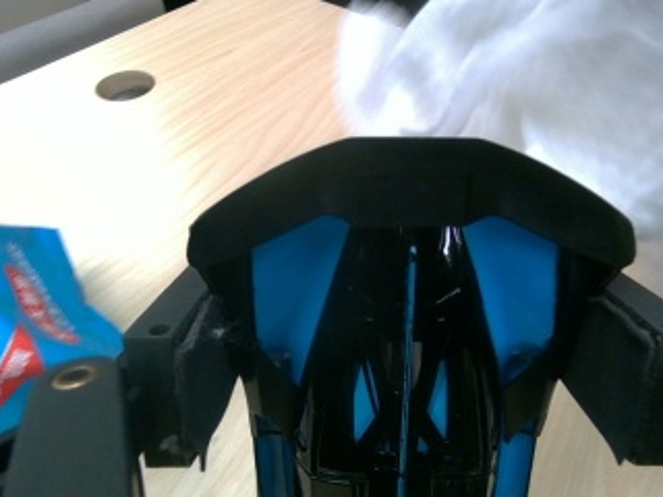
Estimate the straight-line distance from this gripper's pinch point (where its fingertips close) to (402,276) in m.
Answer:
0.039

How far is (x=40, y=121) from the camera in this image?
1.202 feet

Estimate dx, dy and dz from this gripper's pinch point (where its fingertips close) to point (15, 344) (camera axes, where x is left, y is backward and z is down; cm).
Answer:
(12.9, -5.3, 2.7)

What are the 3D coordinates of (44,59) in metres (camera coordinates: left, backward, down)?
(0.889, -1.426, -0.589)

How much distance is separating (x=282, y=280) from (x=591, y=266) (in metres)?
0.051

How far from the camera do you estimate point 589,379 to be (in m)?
0.075

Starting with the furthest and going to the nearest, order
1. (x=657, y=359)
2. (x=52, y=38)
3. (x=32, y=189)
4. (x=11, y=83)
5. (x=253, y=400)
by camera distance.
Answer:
(x=52, y=38)
(x=11, y=83)
(x=32, y=189)
(x=253, y=400)
(x=657, y=359)

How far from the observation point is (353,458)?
8.6 cm

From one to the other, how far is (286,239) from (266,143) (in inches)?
11.43

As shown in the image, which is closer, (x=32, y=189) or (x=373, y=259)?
(x=373, y=259)

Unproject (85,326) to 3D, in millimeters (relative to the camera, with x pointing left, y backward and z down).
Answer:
(111, -208, 35)

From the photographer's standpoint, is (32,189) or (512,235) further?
(32,189)

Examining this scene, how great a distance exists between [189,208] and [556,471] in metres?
0.259

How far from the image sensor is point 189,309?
0.240 feet

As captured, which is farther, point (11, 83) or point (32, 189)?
point (11, 83)

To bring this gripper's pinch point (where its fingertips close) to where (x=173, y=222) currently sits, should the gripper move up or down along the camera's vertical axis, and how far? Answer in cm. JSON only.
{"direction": "up", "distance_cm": 2.4}

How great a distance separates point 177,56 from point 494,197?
17.38 inches

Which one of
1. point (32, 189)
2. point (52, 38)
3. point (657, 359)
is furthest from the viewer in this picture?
point (52, 38)

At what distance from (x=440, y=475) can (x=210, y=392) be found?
0.150 ft

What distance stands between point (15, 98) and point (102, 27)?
1.332 metres

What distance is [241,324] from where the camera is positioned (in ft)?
0.262

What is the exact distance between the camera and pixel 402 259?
0.074 m

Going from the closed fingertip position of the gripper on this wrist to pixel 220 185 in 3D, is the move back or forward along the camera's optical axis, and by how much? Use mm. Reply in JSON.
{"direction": "forward", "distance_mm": 207}

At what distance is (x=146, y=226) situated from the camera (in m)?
0.295

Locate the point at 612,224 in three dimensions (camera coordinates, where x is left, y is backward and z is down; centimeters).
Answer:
(-4.1, -6.4, -0.4)

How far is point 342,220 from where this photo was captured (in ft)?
0.212

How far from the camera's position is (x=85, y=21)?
57.25 inches
